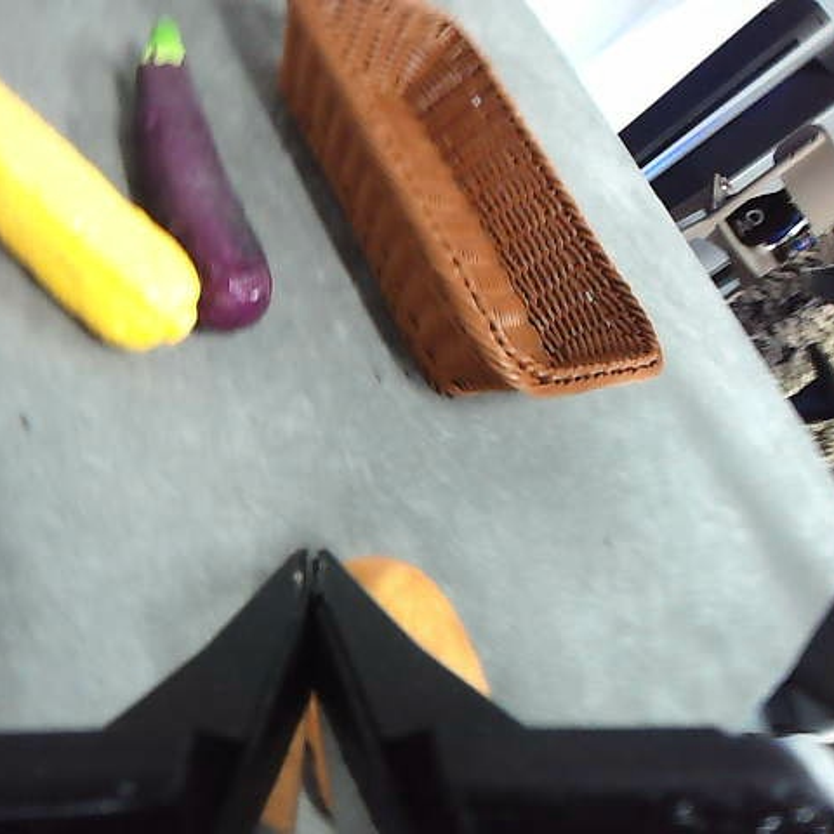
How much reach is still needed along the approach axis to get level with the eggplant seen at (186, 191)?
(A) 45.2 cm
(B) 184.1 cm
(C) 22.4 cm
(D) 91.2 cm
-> (C)
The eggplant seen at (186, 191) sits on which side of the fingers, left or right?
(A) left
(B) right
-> (A)
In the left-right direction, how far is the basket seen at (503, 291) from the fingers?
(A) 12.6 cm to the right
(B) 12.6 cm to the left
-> (A)
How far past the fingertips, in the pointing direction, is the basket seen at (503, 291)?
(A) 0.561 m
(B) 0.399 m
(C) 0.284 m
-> (B)
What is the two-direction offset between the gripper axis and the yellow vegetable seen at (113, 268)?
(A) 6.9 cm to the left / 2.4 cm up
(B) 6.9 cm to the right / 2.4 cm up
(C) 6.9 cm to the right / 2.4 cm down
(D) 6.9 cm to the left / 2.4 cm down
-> (A)
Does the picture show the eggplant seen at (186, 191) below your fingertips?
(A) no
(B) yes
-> (A)
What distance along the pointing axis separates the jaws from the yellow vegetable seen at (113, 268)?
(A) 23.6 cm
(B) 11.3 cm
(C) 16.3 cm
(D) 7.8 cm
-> (C)
